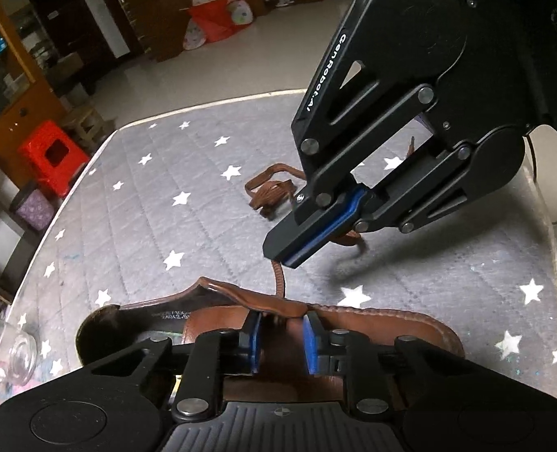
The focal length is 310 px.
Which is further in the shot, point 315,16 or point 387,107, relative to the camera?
point 315,16

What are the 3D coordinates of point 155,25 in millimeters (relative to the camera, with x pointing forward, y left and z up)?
(2934, 1498, 2484)

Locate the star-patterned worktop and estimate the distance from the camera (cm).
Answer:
[153,222], 34.9 cm

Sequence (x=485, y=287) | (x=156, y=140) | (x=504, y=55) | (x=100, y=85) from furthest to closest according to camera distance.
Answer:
(x=100, y=85), (x=156, y=140), (x=485, y=287), (x=504, y=55)

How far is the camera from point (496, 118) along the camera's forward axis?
4.17 inches

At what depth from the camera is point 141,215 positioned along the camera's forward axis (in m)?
0.36

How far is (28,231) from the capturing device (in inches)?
60.01

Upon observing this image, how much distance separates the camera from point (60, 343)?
0.28 m

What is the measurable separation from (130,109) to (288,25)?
6.219 ft

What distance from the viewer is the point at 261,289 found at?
0.26 meters

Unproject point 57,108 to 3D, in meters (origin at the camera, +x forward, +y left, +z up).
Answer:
(1.800, 1.719, 0.948)

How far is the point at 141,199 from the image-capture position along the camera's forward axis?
1.263 ft

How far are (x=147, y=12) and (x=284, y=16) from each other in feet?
5.55

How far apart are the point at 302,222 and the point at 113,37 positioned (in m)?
4.98

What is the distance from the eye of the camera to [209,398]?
6.2cm

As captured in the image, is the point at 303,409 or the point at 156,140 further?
the point at 156,140

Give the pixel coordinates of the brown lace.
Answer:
(279, 278)

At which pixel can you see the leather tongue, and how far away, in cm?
(280,340), 13.2 cm

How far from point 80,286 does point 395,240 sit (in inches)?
14.19

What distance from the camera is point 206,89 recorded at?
220.7 cm
